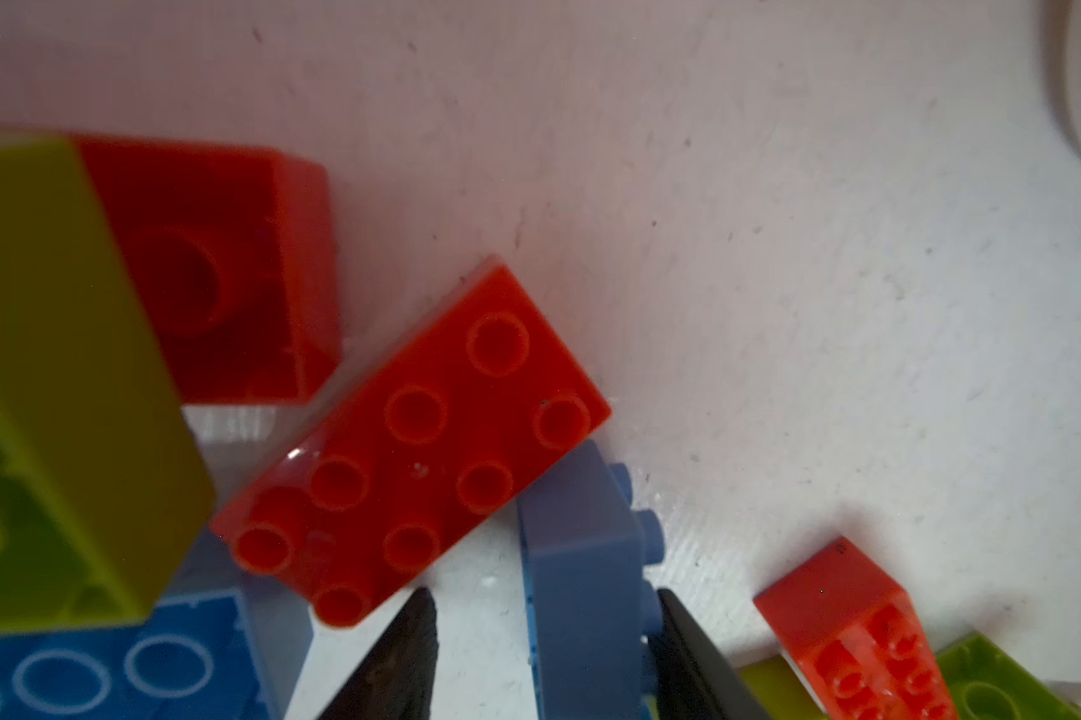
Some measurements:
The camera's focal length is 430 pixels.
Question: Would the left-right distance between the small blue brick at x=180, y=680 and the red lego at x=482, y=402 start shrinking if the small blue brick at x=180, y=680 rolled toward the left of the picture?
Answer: no

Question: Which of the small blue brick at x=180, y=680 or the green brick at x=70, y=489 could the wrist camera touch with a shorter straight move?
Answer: the green brick

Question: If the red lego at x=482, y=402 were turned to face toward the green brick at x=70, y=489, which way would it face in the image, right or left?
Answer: left

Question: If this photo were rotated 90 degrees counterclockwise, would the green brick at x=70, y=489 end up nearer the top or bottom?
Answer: bottom

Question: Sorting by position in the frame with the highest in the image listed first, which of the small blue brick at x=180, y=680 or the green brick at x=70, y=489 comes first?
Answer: the green brick

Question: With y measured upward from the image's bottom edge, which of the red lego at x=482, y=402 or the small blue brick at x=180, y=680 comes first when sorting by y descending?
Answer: the red lego

